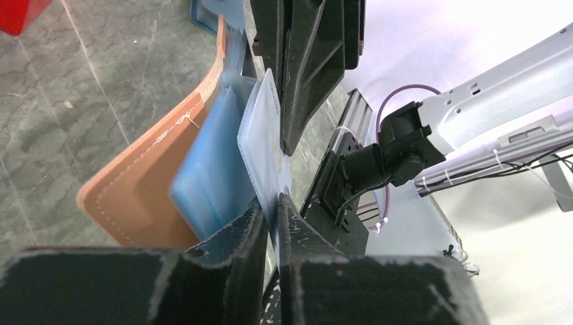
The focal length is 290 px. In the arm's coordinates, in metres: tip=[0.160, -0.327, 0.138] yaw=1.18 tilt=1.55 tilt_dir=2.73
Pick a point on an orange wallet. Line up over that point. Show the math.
Orange wallet: at (124, 198)
Where the gripper would land: (161, 256)
Error right in the picture: about -0.065 m
Error up in the picture: about -0.024 m, after correcting for the viewing angle (in raw pixels, the point is above the landing spot)
Picture right, in the arm's axes = (cos(yaw), sin(yaw)) = (cos(1.18), sin(1.18)) = (0.381, 0.925)
Picture up, in the arm's axes = (-sin(yaw), cos(yaw)) = (-0.925, 0.381)
Move = error right * picture right + error up * picture up = -0.065 * (0.381, 0.925) + (-0.024) * (-0.925, 0.381) = (-0.003, -0.069) m
Target = tip + move = (0.160, -0.327) + (-0.003, -0.069) = (0.157, -0.396) m
Distance to move = sqrt((-0.003)^2 + (-0.069)^2) = 0.069 m
Already lined up (within 0.02 m)? 0.069 >= 0.02, so no
